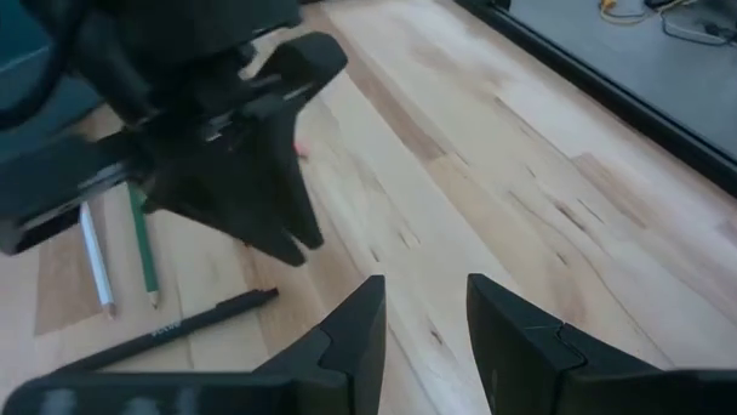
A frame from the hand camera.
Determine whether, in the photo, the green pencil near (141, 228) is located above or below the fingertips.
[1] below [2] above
2
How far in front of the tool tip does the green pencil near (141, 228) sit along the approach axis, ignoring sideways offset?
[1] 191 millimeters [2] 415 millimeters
1
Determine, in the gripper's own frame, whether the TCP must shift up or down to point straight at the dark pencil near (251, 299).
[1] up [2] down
2
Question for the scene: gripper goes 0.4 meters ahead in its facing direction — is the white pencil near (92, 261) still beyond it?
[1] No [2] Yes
1
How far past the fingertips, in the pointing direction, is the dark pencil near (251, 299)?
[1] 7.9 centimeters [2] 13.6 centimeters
2
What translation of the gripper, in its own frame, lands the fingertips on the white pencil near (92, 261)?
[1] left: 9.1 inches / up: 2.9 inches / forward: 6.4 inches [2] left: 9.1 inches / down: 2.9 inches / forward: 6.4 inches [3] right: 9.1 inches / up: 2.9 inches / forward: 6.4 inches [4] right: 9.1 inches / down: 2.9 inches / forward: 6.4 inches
2
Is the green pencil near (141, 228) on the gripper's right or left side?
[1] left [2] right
1
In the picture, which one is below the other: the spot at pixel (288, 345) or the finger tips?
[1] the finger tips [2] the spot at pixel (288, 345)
2
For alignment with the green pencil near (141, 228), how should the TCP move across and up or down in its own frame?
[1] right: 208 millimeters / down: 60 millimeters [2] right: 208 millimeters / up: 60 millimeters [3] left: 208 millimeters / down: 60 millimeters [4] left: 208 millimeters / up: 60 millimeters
3
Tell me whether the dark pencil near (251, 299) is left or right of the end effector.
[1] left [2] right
1
